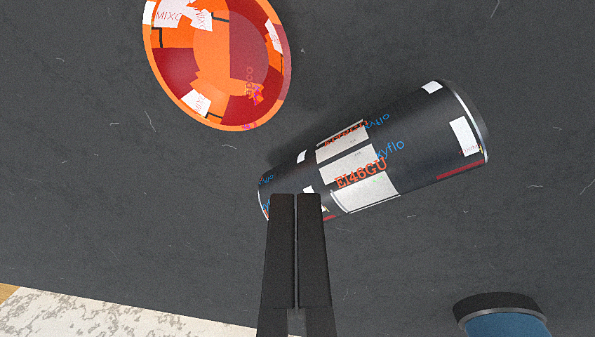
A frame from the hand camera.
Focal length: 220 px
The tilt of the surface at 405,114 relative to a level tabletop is 69 deg.
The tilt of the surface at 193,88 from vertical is 36 deg.
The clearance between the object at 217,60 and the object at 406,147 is 3.2 centimeters.
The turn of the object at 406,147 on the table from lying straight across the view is 36 deg.
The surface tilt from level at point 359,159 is 42 deg.
